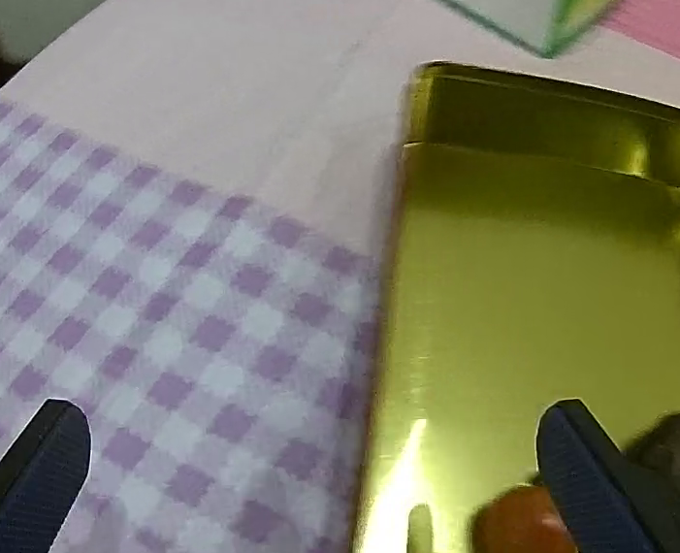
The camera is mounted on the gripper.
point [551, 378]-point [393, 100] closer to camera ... point [551, 378]
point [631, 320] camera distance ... 23 cm
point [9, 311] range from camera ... 22 cm
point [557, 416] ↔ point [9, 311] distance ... 21 cm
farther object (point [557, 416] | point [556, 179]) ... point [556, 179]
